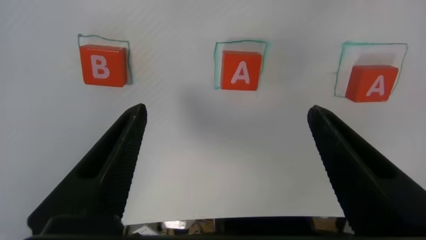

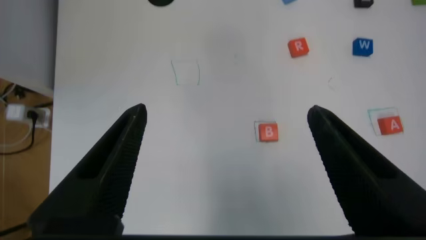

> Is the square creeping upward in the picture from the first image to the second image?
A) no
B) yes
A
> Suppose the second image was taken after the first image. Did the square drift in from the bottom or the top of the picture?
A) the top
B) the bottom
A
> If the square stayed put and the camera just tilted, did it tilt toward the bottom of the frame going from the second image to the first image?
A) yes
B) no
A
